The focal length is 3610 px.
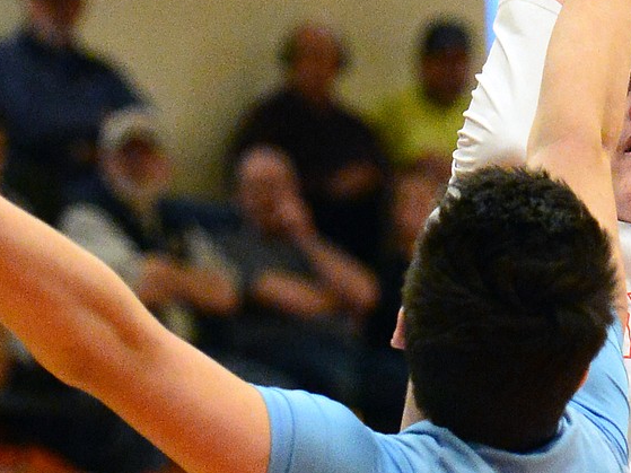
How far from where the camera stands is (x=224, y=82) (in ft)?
52.9

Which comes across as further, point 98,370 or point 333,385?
point 333,385

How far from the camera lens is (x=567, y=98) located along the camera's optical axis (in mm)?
3761

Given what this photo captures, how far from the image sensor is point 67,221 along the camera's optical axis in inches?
498

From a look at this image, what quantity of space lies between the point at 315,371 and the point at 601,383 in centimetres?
910

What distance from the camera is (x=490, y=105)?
4136mm

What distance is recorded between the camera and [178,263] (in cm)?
1314

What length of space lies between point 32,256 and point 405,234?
11191 millimetres

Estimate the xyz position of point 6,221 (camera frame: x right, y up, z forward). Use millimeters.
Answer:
(-247, 12, 2888)

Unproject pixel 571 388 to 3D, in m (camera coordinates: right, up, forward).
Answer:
(0.24, -0.14, 3.36)

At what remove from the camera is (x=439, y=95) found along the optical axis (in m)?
15.8

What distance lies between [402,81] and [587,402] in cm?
1324

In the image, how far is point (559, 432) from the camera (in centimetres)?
350

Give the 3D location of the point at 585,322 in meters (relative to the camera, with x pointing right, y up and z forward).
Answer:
(0.25, -0.08, 3.31)

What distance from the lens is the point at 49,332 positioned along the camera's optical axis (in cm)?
294

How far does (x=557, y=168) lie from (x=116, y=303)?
86 centimetres

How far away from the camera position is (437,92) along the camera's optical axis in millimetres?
15840

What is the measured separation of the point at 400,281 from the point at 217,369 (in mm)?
10372

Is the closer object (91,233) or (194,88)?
(91,233)

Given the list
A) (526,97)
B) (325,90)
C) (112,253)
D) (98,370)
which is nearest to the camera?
(98,370)

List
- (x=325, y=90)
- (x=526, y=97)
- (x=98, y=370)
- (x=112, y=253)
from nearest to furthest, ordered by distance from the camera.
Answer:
(x=98, y=370) → (x=526, y=97) → (x=112, y=253) → (x=325, y=90)

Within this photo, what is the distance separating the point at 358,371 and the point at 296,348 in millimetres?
283
